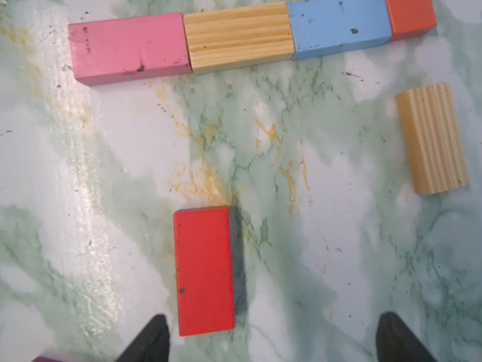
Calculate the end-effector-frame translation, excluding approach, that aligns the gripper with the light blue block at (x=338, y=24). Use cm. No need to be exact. 4 cm right, then 6 cm up
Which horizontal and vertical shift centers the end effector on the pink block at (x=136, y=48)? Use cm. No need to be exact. 7 cm left, then 5 cm up
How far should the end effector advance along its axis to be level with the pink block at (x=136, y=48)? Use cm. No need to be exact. about 12 cm
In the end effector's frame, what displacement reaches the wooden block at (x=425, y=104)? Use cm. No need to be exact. 10 cm right, then 2 cm up, then 13 cm forward
